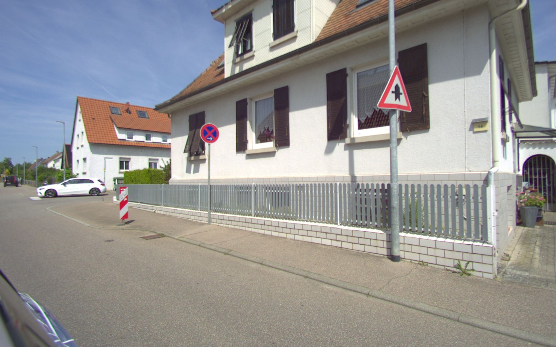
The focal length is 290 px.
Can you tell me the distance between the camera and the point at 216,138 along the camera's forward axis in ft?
29.0

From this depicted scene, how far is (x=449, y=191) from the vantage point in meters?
4.62

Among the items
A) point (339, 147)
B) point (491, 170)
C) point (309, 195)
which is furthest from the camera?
point (309, 195)

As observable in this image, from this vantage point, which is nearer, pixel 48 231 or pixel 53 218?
pixel 48 231

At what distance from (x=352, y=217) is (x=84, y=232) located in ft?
24.4

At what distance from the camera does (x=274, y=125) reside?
8.53 meters

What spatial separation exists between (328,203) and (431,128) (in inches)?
97.6

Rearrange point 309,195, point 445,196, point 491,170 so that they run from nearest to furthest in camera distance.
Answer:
point 445,196 → point 491,170 → point 309,195

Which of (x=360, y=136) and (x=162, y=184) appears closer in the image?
(x=360, y=136)

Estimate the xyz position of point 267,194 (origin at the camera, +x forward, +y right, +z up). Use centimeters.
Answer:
(736, -15, -53)

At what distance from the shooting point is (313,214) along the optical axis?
657 cm

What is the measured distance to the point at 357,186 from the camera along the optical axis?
6.65 m

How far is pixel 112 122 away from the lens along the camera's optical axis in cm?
3054

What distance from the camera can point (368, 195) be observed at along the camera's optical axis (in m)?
5.45

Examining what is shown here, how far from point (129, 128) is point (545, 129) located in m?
31.6

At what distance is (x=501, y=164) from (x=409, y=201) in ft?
5.60

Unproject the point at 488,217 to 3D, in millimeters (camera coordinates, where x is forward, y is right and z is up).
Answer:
(4202, 3131, -642)

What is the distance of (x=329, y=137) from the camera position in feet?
23.7

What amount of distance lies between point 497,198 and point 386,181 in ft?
7.20

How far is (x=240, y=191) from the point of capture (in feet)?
26.5

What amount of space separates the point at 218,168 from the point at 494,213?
8.13 metres

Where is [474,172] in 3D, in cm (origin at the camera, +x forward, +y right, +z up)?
(521, 362, 0)

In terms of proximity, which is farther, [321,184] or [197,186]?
[197,186]
